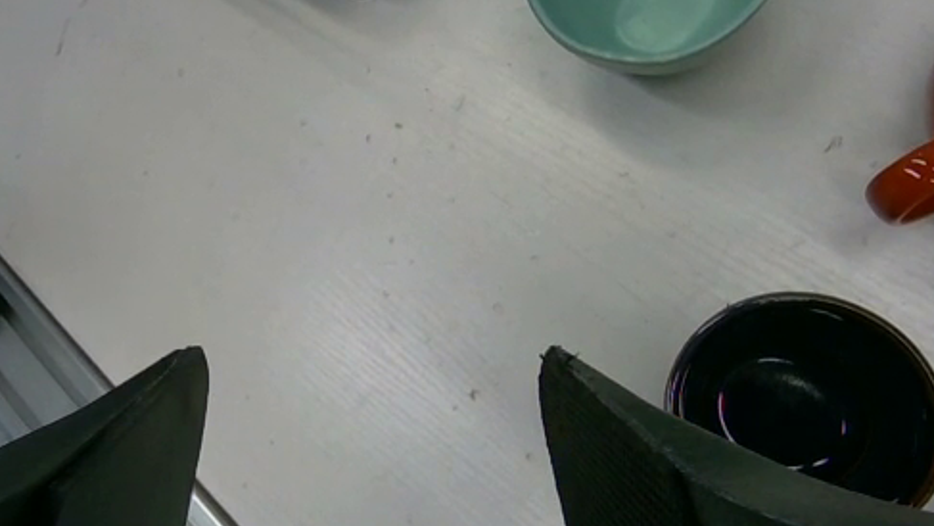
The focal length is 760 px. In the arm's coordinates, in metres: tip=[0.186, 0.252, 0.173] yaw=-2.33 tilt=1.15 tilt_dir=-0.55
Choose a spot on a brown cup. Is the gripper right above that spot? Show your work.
Brown cup: at (929, 179)
Where the gripper would land: (549, 384)
Gap right in the image ≈ 0.119 m
Gap up in the image ≈ 0.050 m
Image right, in the arm's axes = (cos(yaw), sin(yaw)) = (cos(-2.33), sin(-2.33)) = (-0.688, -0.725)
Image up, in the arm's axes = (-sin(yaw), cos(yaw)) = (0.725, -0.688)
Move = gap right * image right + gap up * image up = 0.119 * (-0.688, -0.725) + 0.050 * (0.725, -0.688) = (-0.046, -0.121) m
Target = tip + move = (0.186, 0.252) + (-0.046, -0.121) = (0.140, 0.131) m
Distance to move = sqrt((-0.046)^2 + (-0.121)^2) = 0.129 m
Lined up (within 0.02 m)? 0.129 >= 0.02, so no
